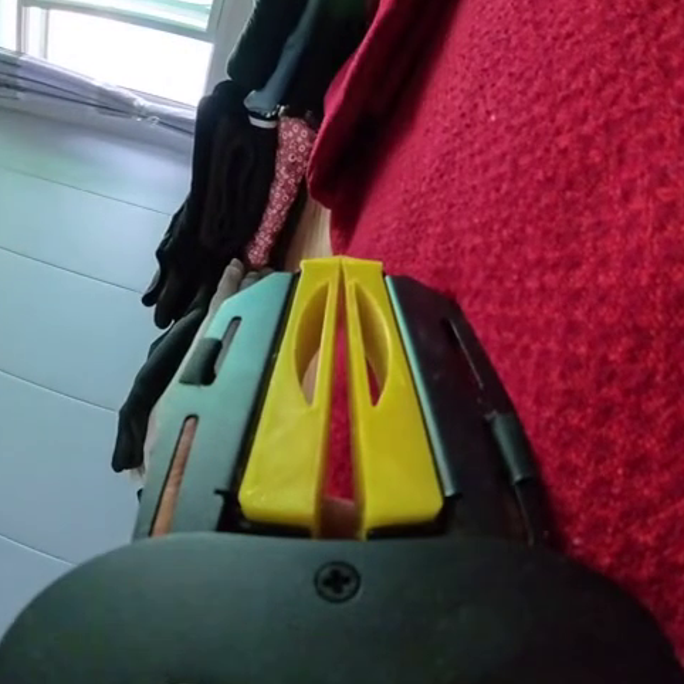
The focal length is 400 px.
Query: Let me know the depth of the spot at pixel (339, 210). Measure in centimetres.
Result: 34.6 centimetres
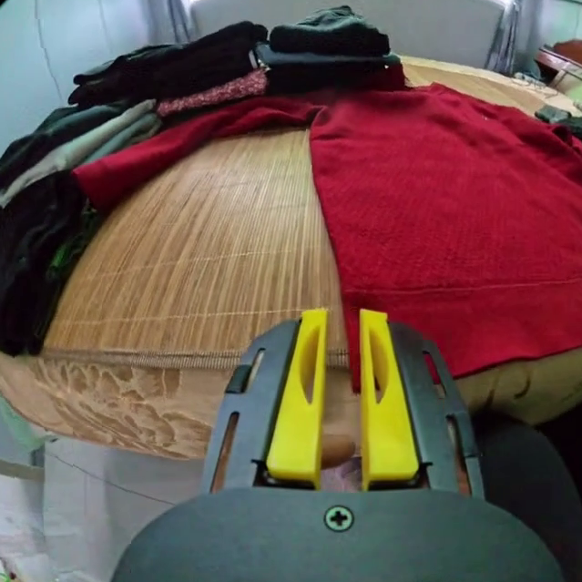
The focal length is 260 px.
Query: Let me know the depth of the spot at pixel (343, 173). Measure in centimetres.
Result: 38.1 centimetres
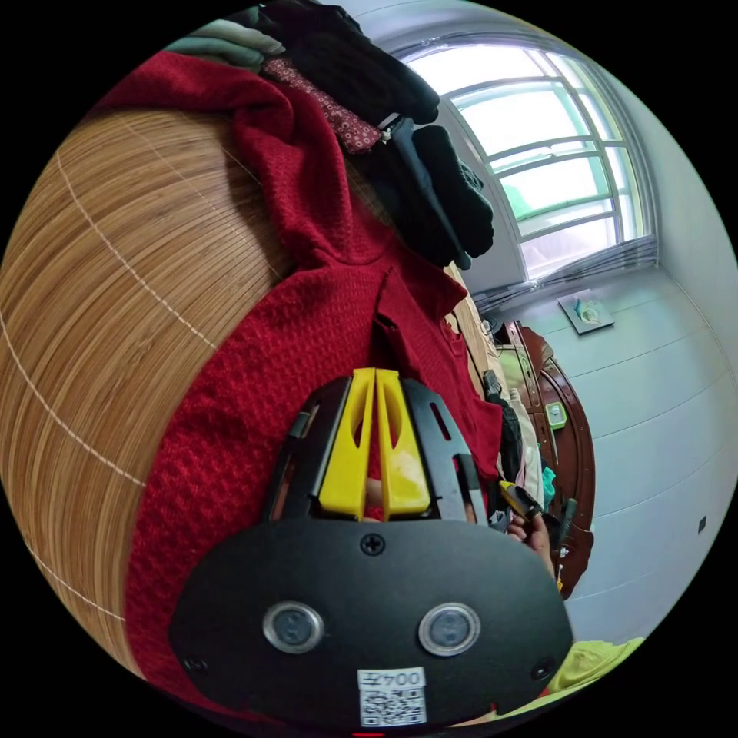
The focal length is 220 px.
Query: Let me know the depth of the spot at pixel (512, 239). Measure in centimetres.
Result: 214.3 centimetres
